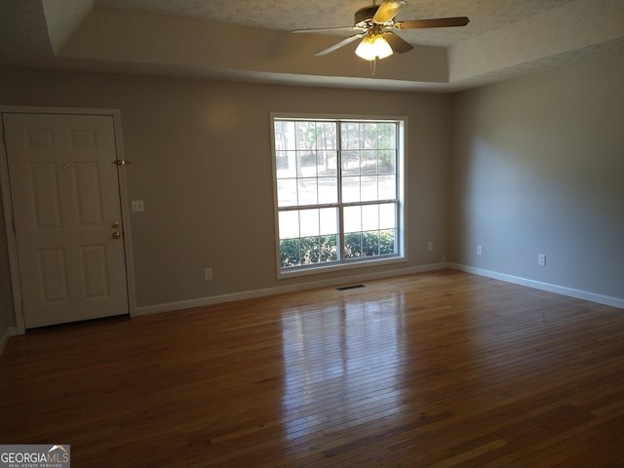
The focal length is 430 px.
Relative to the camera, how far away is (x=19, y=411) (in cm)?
262

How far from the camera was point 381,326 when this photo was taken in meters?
3.92

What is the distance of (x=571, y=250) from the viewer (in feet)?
15.0

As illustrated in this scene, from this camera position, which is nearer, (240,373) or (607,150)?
(240,373)

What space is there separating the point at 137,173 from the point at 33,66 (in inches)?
49.2

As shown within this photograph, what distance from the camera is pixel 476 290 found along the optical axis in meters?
5.02

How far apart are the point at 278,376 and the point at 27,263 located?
2.73 m

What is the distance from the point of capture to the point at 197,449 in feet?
7.25

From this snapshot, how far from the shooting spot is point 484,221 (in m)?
5.66

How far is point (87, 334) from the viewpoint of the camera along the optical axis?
156 inches

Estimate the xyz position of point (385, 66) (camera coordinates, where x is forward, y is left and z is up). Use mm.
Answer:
(4754, -821, 1865)

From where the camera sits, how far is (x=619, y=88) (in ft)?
13.1

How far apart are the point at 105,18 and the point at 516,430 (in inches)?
167

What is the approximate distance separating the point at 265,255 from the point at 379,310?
1.50 m

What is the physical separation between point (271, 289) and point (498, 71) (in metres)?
3.51

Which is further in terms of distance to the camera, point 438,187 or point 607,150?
point 438,187

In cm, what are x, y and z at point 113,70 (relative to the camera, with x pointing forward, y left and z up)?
(402, 187, 154)

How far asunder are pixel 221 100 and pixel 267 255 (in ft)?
5.94

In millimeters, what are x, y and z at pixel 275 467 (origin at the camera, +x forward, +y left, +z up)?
(2051, 176, -1124)

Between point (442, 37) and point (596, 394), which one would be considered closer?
point (596, 394)

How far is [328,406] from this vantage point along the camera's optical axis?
2.58m

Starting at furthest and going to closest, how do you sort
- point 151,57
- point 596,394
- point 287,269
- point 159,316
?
point 287,269 → point 159,316 → point 151,57 → point 596,394

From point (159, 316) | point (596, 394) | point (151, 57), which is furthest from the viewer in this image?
point (159, 316)
